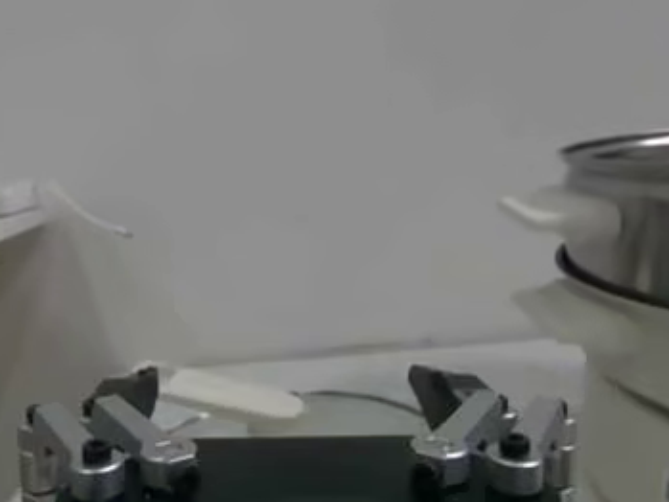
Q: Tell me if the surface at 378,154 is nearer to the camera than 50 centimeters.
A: no
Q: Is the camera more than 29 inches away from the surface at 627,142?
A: no
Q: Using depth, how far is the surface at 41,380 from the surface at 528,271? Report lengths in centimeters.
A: Best guess: 57.8 centimeters.
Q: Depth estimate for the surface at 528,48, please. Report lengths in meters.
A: The depth is 0.660 meters.
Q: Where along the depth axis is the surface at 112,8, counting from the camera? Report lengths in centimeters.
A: Roughly 63.3 centimeters.
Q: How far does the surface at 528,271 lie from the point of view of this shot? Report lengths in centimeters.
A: It's roughly 71.4 centimeters from the lens.
